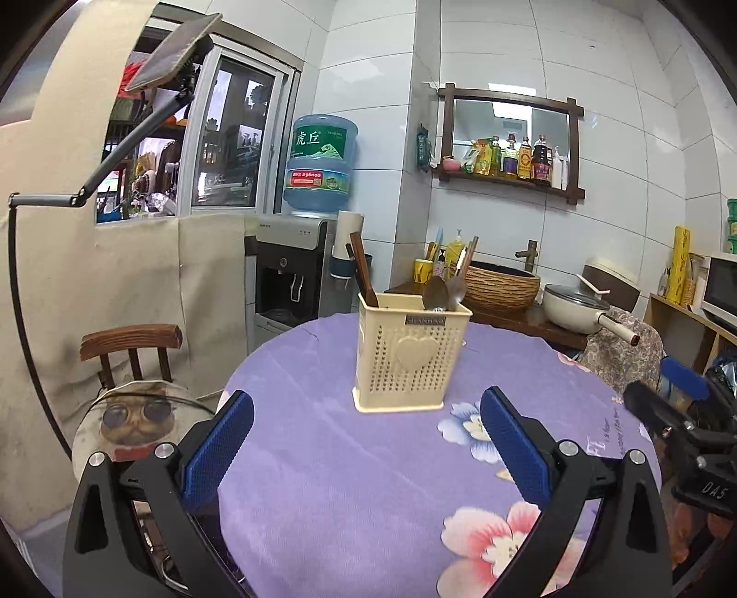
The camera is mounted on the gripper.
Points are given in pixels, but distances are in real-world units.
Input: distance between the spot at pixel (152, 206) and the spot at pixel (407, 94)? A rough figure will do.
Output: 42 inches
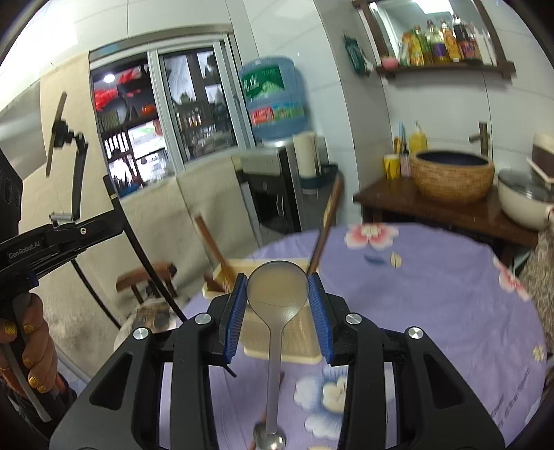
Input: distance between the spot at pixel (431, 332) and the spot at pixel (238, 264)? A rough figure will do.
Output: 13 inches
